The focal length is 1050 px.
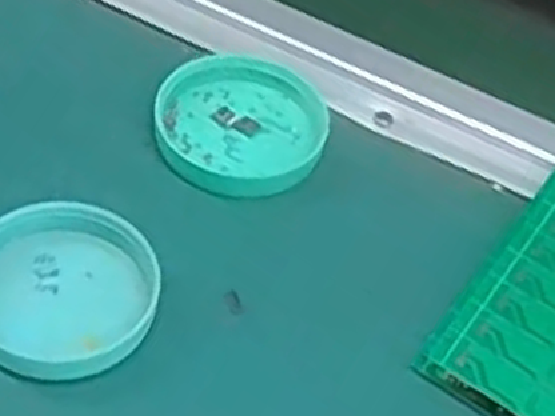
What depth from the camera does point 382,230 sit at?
15.73 inches

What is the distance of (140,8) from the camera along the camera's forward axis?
0.47m

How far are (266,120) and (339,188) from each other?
0.135 ft

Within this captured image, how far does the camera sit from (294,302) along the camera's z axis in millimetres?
370

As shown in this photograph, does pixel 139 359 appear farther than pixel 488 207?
No

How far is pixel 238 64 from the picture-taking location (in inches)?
16.84

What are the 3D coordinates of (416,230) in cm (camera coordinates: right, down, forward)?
(5.3, 0.8, 40.0)

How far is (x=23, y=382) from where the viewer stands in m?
0.33

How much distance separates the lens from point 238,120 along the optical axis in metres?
0.42

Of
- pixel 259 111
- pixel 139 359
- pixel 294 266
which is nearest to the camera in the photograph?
pixel 139 359

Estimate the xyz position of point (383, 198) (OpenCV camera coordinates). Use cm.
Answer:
(4.1, -0.4, 40.8)

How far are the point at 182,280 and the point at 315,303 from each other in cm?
4.8

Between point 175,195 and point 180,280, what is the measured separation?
0.142 feet

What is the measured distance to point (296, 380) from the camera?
34.8 centimetres

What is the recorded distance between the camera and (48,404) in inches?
12.93

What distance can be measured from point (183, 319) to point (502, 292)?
4.31 inches

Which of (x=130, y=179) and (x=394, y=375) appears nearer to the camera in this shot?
(x=394, y=375)

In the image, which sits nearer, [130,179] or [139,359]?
[139,359]

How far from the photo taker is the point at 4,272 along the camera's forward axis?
13.88 inches

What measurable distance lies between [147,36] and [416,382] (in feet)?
0.63

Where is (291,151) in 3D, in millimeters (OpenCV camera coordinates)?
(5, -22, 413)

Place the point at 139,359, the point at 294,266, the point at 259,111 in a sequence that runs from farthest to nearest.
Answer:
the point at 259,111
the point at 294,266
the point at 139,359

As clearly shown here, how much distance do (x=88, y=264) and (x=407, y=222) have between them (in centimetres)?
12.2
